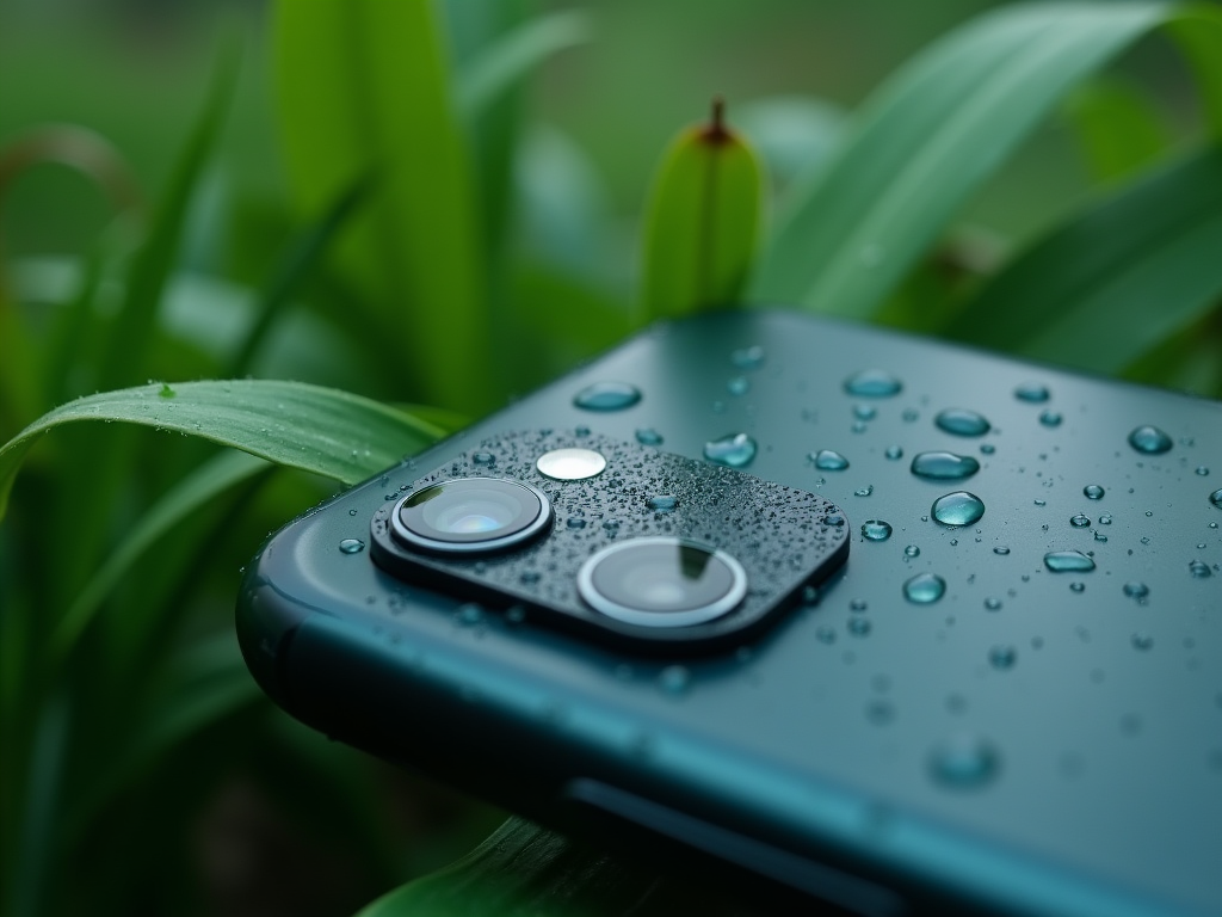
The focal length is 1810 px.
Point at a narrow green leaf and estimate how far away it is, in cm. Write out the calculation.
Location: (699, 221)
Endpoints: (677, 314), (718, 99)
Span in pixels = √((718 − 677)² + (314 − 99)²) = 219 px
True span ≈ 2.7 cm
Depth = focal length × true span ÷ span in pixels = 1810 × 2.7 ÷ 219 = 22.3 cm
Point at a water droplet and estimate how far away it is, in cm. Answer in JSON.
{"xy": [944, 466], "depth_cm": 18.0}
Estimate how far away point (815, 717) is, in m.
0.15
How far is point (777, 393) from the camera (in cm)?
19.6
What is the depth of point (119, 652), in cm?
23.0
